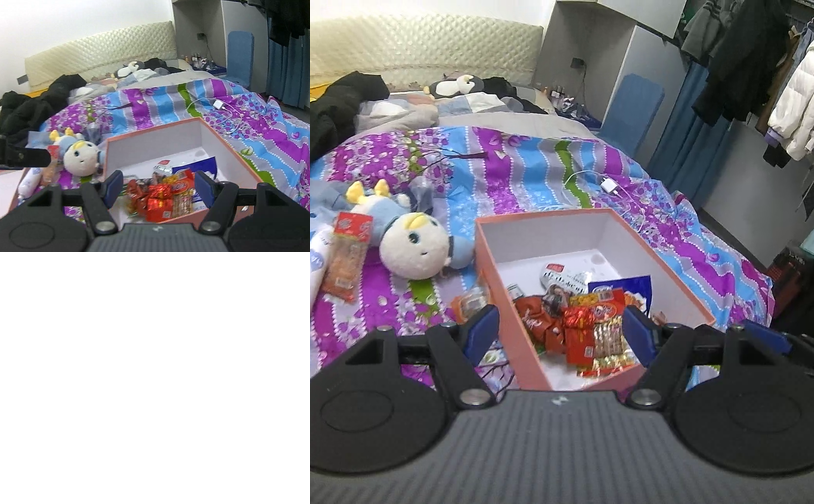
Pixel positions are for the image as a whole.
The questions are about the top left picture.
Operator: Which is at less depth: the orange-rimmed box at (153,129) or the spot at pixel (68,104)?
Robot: the orange-rimmed box at (153,129)
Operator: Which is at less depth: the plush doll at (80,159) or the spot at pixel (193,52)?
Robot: the plush doll at (80,159)
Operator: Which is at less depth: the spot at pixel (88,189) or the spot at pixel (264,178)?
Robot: the spot at pixel (88,189)
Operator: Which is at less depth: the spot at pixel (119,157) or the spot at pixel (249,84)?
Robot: the spot at pixel (119,157)
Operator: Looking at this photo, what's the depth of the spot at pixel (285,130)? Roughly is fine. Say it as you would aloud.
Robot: fifty-seven centimetres
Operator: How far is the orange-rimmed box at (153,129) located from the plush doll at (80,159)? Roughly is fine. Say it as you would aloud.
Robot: twenty-six centimetres
